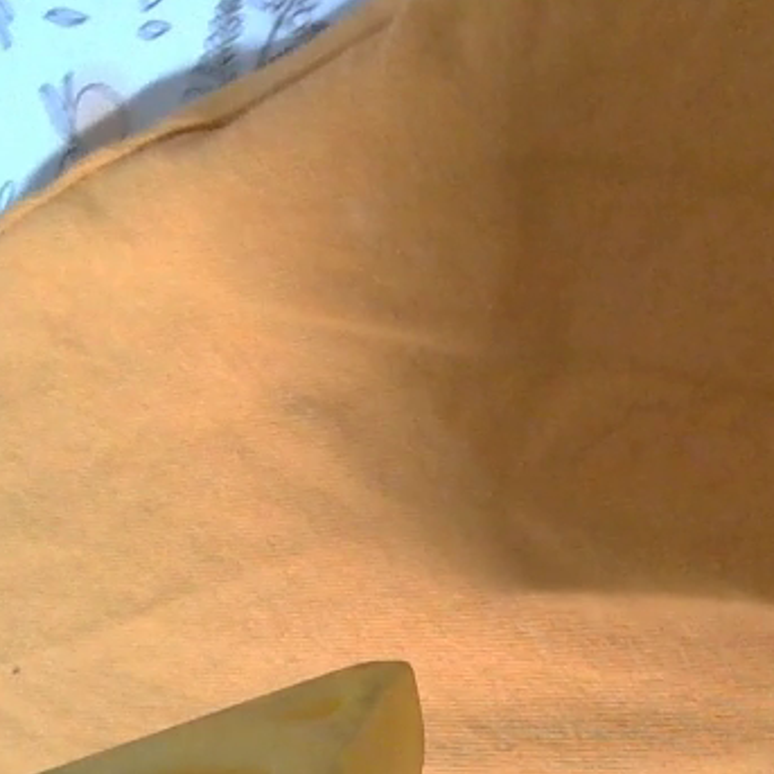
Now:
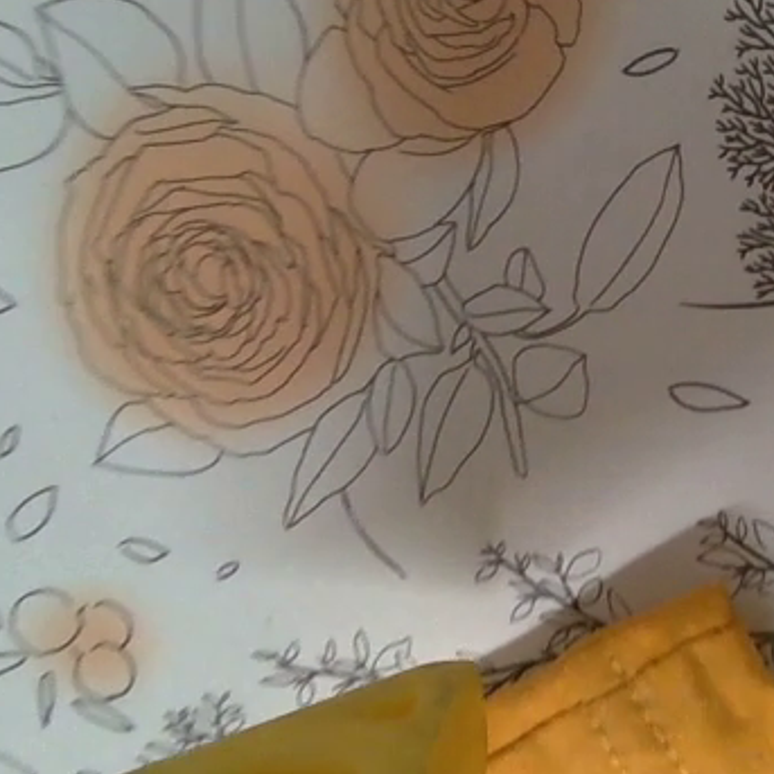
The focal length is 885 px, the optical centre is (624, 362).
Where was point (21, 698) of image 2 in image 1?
out of view
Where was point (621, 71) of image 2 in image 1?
out of view
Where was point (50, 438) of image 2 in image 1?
out of view
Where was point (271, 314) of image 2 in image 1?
out of view
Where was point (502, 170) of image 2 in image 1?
out of view
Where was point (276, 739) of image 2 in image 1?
on the gripper
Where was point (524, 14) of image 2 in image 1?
out of view
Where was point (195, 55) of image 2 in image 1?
out of view
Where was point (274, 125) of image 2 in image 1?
out of view
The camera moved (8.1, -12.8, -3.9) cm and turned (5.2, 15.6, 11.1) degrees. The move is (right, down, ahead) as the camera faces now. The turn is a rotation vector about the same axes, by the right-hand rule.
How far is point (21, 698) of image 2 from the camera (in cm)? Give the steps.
Match in image 1: out of view, so can't triangulate
Depth by eye ≈ 11.4 cm
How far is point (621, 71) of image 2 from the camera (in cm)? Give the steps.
Match in image 1: out of view, so can't triangulate
Depth by eye ≈ 9.6 cm
